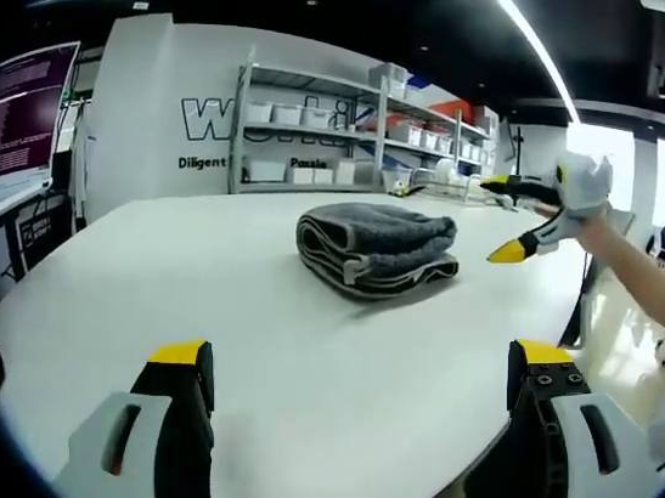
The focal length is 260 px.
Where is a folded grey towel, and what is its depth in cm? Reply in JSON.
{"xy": [376, 249], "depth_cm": 25.9}
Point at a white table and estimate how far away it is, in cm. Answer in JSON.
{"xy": [147, 294], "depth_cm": 20.7}
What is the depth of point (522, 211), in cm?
143.0
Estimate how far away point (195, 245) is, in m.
0.376
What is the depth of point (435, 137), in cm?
337.6
